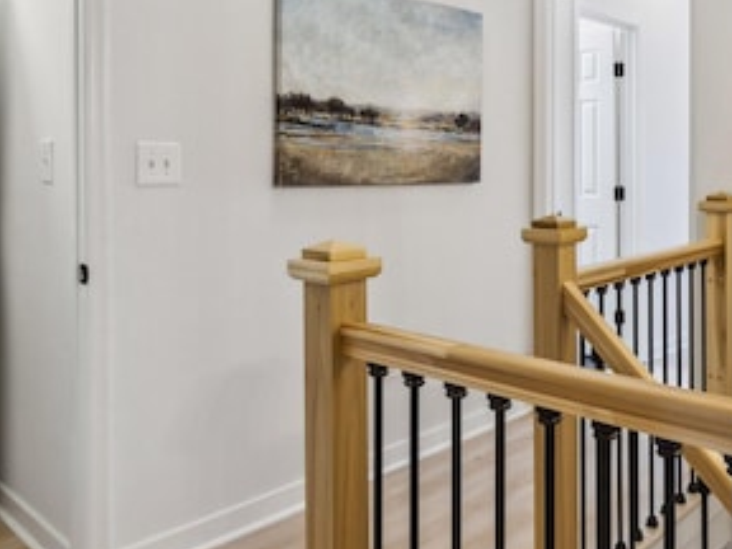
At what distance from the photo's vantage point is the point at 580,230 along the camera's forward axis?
1.78 meters

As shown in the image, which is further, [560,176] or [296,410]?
[560,176]

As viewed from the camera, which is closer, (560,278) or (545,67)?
(560,278)

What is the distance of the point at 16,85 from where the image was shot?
2.69 metres

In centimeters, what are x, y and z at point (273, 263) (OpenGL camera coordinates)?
(-28, 5, -257)

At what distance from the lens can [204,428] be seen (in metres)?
2.48

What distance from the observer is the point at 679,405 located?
97 cm

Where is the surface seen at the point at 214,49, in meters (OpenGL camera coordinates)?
(-0.45, 0.70, -2.34)

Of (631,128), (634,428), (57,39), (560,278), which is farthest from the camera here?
(631,128)

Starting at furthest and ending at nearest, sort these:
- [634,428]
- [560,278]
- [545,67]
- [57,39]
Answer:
[545,67], [57,39], [560,278], [634,428]

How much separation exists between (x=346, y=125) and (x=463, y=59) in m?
0.66

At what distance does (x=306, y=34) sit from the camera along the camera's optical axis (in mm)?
2497

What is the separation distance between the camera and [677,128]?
423 cm

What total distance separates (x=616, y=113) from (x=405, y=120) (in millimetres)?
1913

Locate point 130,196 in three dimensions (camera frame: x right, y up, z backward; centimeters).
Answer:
(-64, 23, -225)

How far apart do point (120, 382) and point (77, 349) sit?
0.48 ft

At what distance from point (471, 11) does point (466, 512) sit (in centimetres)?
193

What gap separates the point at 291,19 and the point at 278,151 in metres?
0.44

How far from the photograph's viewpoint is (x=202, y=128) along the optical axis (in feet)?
7.71

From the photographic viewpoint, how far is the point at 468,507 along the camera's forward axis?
2.58 meters

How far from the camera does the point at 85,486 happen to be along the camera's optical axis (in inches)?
89.5

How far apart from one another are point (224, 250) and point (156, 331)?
0.30 meters

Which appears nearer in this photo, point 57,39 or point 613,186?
point 57,39
